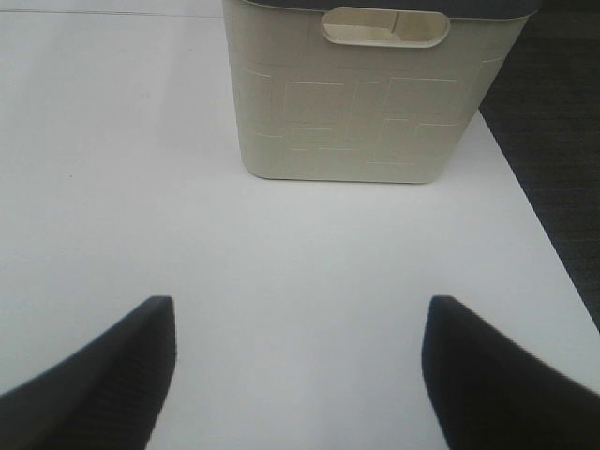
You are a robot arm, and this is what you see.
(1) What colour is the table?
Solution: The table is white.
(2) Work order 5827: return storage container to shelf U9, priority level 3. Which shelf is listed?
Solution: Shelf U9
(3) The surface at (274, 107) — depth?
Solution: 34.5 centimetres
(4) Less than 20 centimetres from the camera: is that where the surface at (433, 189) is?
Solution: nope
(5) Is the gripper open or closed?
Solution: The gripper is open.
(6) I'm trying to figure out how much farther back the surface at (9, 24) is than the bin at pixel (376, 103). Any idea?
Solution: 21.6 centimetres
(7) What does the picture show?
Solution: A beige plastic bin with a handle slot and a dark top sits on a white table, with two dark gripper fingers blurred in the foreground.
